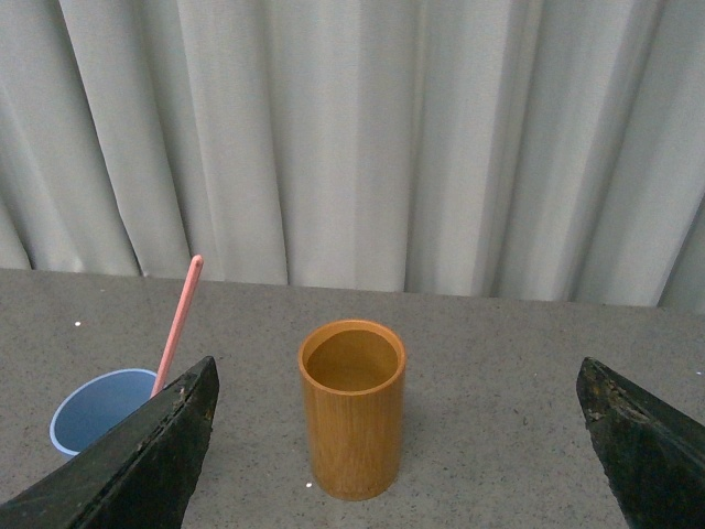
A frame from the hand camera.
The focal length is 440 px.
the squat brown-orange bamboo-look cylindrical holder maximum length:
152 millimetres.
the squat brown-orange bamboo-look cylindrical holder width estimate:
74 millimetres.
